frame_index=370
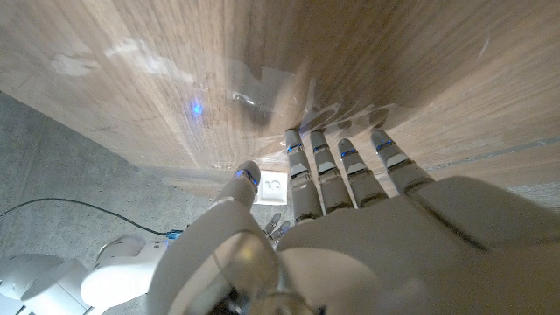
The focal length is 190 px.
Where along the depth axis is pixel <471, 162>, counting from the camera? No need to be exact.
Approximately 247 millimeters.

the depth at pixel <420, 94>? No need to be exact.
Approximately 126 millimeters.

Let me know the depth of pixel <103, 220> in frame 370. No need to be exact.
Approximately 849 millimeters.

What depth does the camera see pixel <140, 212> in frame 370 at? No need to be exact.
Approximately 883 millimeters.

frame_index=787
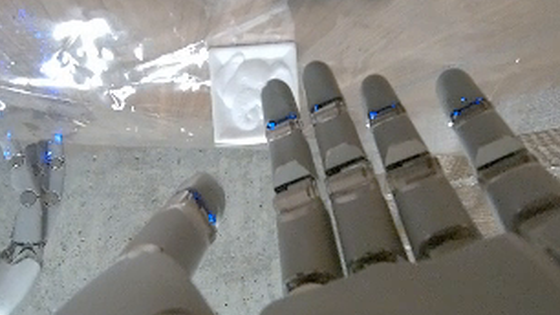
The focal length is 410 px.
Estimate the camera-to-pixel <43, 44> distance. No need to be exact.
Approximately 198 millimeters.

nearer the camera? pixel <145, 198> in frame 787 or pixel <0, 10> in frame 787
Pixel <0, 10> in frame 787.

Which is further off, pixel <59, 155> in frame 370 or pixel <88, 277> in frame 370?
Pixel <59, 155> in frame 370.

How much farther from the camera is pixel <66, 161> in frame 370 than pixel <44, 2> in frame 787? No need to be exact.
741 millimeters.

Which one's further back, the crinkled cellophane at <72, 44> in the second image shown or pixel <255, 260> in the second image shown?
Pixel <255, 260> in the second image shown.

